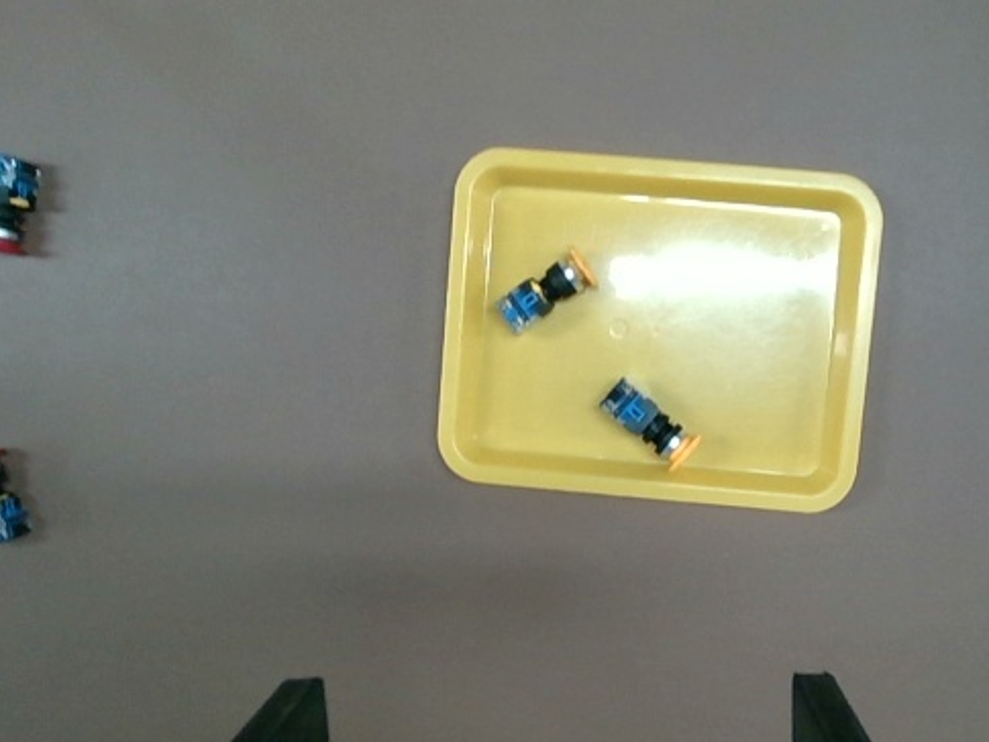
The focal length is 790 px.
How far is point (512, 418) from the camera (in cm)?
65.4
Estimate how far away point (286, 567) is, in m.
0.67
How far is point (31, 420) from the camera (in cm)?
66.9
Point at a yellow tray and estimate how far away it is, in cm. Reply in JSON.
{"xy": [733, 306], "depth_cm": 63.9}
